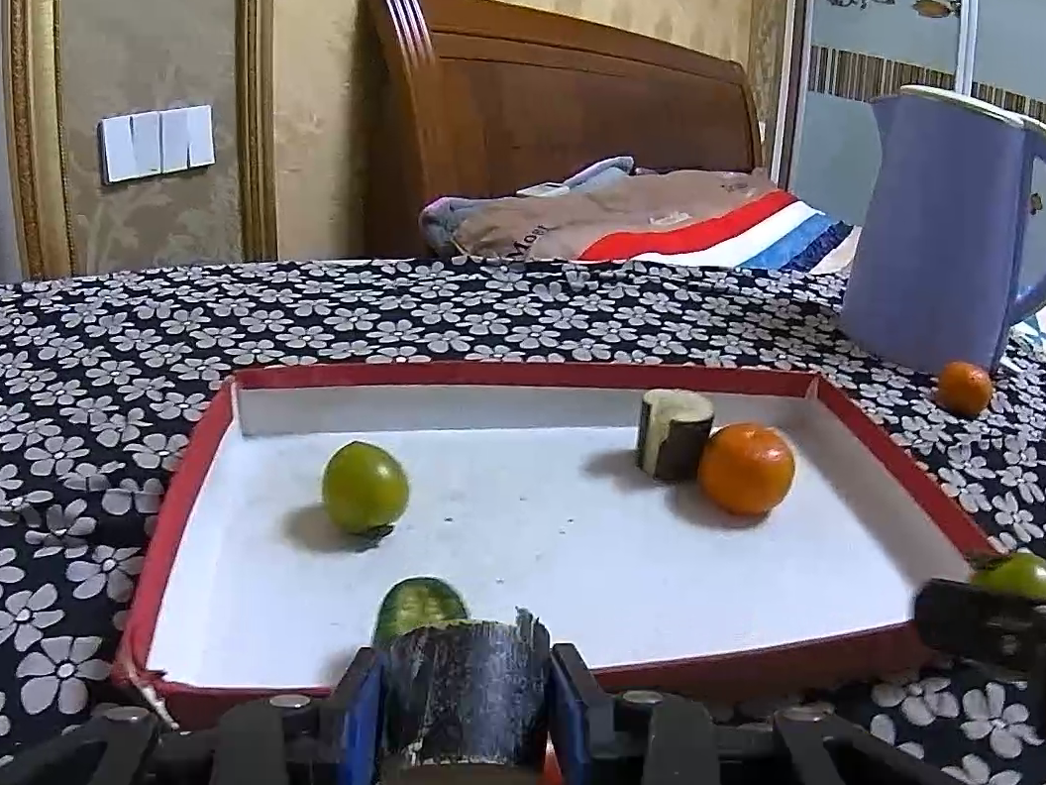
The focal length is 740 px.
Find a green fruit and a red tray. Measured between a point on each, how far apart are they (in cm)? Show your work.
Green fruit: at (365, 487), depth ≈ 28.1 cm
Red tray: at (174, 502), depth ≈ 25.7 cm
Offset in the image plane ≈ 6.8 cm
Depth offset = 28.1 − 25.7 = 2.4 cm
Distance = √(offset in the image plane² + depth offset²) = √(6.8² + 2.4²) = 7.2 cm
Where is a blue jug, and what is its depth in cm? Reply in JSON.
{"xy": [957, 234], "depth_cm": 46.7}
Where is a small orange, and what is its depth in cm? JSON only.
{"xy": [966, 389], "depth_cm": 44.2}
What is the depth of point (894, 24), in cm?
248.4
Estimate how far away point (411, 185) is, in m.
1.182
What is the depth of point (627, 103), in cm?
165.7
